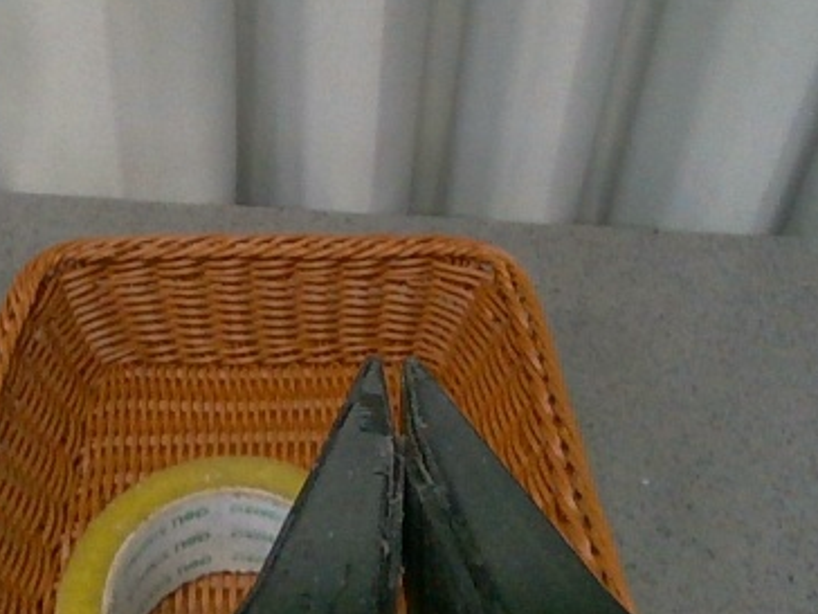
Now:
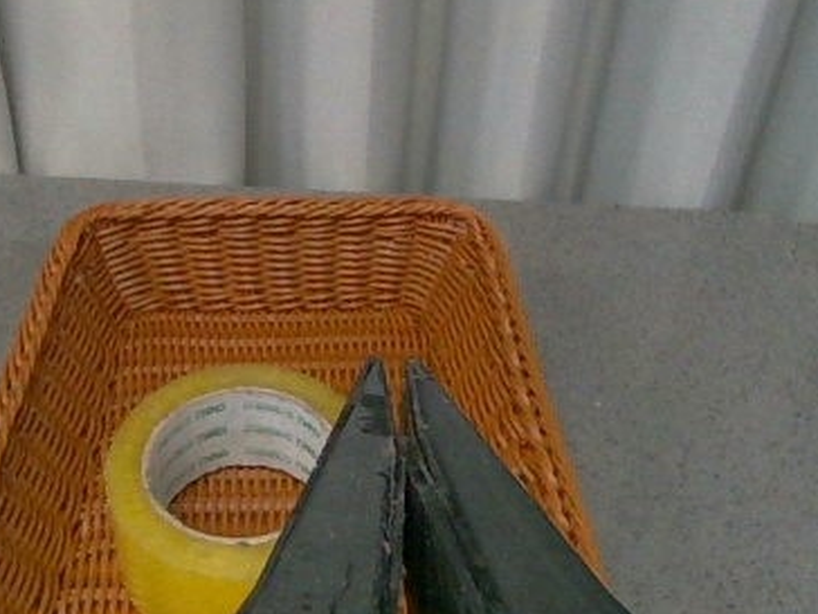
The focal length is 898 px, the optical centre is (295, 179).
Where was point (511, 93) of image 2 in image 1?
[537, 104]
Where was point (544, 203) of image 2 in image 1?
[574, 227]
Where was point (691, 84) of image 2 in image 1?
[742, 96]
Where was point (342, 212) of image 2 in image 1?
[348, 253]
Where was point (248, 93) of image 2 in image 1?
[239, 102]
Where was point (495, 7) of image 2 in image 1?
[522, 8]
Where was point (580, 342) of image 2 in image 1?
[622, 402]
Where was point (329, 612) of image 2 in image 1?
on the gripper
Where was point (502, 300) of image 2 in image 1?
[538, 368]
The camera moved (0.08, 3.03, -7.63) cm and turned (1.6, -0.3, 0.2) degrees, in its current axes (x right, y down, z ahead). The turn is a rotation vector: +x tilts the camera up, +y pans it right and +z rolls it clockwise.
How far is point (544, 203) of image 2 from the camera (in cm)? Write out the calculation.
Same point in image 1: (574, 227)
Lens distortion: small
Without the rotation = (574, 227) rotated by (-1.6, 0.3, -0.2) degrees = (580, 251)
Parallax in y = 251 - 203 = 48 px
Pixels from centre = 251 - 179 = 72 px
Depth = (focal length × move down - pixels from centre × move ahead) / parallax = (898 × 3.03 - 72 × (-7.63)) / 48 = (2720.94 - (-549.36)) / 48 = 3270.3 / 48 = 68.1 cm
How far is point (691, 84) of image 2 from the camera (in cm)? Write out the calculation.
Same point in image 1: (742, 96)
Lens distortion: small
Without the rotation = (742, 96) rotated by (-1.6, 0.3, -0.2) degrees = (747, 119)
Parallax in x = 747 - 691 = 56 px
Pixels from centre = 747 - 295 = 452 px
Depth = (focal length × move right - pixels from centre × move ahead) / parallax = (898 × 0.08 - 452 × (-7.63)) / 56 = (71.84 - (-3448.76)) / 56 = 3520.6 / 56 = 62.9 cm
